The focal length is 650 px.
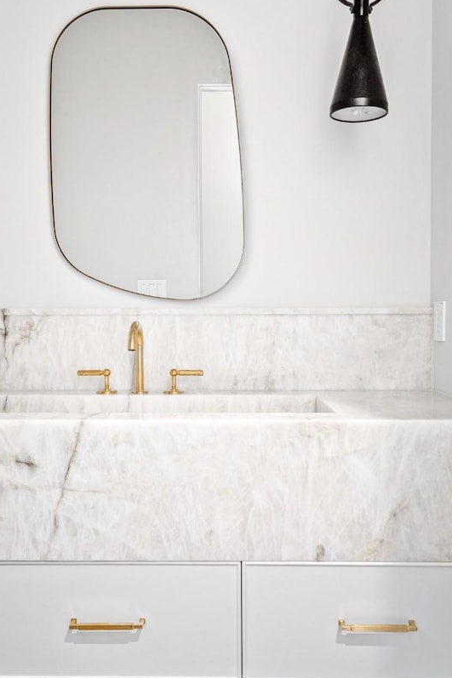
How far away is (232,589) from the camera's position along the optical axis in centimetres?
143

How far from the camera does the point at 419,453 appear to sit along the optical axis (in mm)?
1393

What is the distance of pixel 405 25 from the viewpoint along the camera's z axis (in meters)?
2.00

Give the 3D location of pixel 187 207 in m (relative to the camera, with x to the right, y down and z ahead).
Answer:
(-0.12, -0.40, 1.99)

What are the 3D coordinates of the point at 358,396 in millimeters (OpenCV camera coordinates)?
(375, 163, 1850)

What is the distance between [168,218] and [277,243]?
0.35 metres

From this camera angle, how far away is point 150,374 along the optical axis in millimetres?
2011

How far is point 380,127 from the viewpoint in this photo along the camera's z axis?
2008mm

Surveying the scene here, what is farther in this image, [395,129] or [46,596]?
[395,129]

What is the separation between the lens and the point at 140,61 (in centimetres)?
197

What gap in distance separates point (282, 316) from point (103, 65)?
0.95m

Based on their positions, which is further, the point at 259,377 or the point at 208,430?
the point at 259,377

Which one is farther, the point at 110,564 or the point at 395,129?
the point at 395,129

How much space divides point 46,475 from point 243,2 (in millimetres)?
1536

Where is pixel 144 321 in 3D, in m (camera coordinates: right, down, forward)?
(-0.25, -0.05, 2.00)

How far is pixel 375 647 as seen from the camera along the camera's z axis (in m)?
1.43

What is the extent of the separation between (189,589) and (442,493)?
583 millimetres

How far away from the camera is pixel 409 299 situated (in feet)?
6.66

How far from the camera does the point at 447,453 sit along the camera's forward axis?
4.57ft

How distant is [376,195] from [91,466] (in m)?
1.21

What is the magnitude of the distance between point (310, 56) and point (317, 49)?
3 cm
